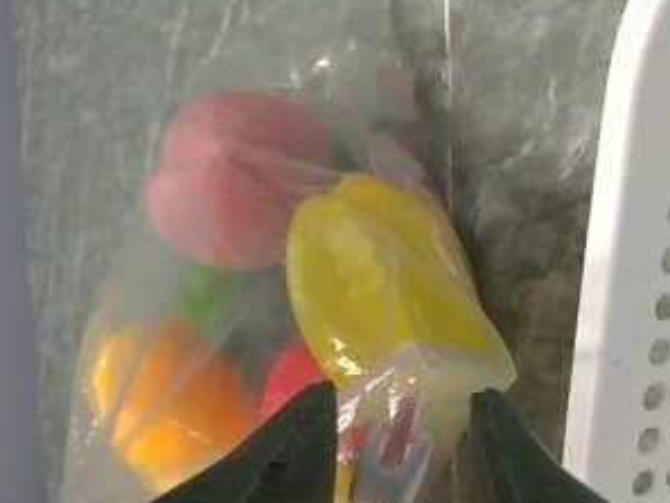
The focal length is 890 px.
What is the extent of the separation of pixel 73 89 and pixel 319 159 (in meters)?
0.393

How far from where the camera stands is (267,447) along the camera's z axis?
111 mm

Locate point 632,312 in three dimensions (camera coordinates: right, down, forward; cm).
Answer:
(7.1, 1.4, 20.5)

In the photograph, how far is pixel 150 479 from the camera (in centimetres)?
37.2

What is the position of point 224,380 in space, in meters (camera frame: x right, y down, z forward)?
(-0.043, 0.051, 0.356)

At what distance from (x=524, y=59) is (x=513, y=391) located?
0.416 ft

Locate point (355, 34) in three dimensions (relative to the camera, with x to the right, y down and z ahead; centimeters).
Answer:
(1.0, -9.8, 40.8)

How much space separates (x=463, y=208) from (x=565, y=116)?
6.2 centimetres

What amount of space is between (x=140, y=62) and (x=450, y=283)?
360 mm

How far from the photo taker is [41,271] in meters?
0.748

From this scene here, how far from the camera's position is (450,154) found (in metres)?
0.363

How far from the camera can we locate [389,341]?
270 millimetres

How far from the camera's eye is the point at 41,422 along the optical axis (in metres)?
0.781

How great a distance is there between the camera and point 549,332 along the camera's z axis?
0.326m

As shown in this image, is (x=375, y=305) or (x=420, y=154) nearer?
(x=375, y=305)

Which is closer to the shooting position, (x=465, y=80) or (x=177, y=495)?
(x=177, y=495)

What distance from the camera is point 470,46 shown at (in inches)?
13.82

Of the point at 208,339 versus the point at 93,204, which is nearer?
the point at 208,339

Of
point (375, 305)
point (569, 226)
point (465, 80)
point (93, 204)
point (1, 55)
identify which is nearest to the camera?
point (375, 305)

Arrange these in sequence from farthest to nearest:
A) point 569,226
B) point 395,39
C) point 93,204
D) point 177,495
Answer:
point 93,204, point 395,39, point 569,226, point 177,495

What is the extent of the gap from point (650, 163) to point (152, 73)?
0.422 metres

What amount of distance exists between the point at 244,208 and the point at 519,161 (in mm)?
104

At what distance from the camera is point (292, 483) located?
10.5cm
